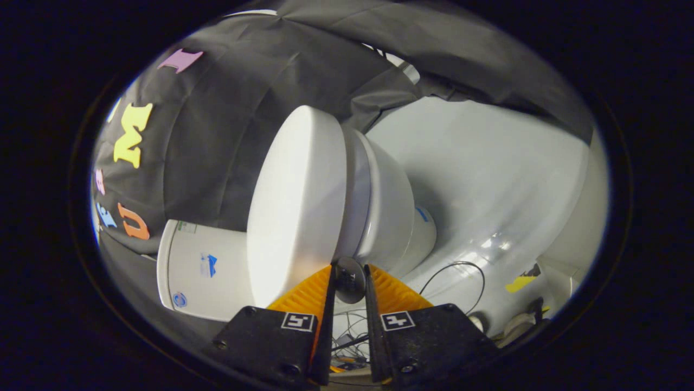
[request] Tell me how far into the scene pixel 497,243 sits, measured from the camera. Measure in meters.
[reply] Approximately 0.280 m.
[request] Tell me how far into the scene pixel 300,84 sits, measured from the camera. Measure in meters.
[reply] Approximately 0.651 m.
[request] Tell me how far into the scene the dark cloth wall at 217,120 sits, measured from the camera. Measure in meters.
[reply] Approximately 0.565 m.
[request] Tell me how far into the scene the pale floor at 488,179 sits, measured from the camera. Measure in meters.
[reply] Approximately 0.341 m.
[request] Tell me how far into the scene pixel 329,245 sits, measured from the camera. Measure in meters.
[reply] Approximately 0.142 m.
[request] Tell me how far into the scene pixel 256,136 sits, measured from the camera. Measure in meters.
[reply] Approximately 0.754 m.
